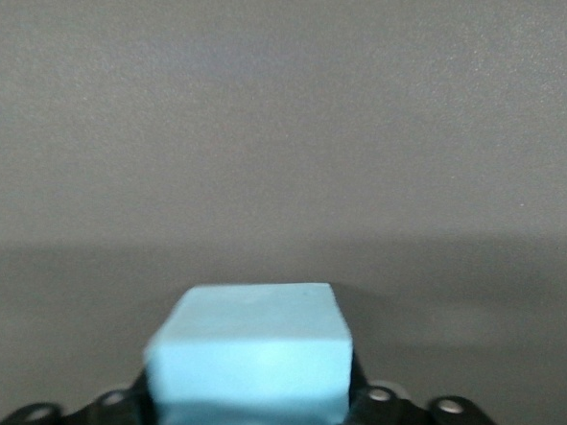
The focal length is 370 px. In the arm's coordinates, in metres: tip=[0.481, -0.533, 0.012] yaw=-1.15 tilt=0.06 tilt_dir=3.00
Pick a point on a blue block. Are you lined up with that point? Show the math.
Blue block: at (249, 350)
Spot straight below the gripper: (257, 374)
Gap right in the picture ≈ 0.003 m
Gap up in the picture ≈ 0.034 m
Picture right, in the arm's axes = (cos(yaw), sin(yaw)) = (cos(-1.15), sin(-1.15)) = (0.408, -0.913)
Picture up, in the arm's axes = (-sin(yaw), cos(yaw)) = (0.913, 0.408)
Move = gap right * picture right + gap up * picture up = 0.003 * (0.408, -0.913) + 0.034 * (0.913, 0.408) = (0.032, 0.011) m
Target = tip + move = (0.481, -0.533) + (0.032, 0.011) = (0.513, -0.522) m
Length of the move = sqrt(0.032^2 + 0.011^2) = 0.034 m
Lined up (within 0.02 m)? 0.034 >= 0.02, so no
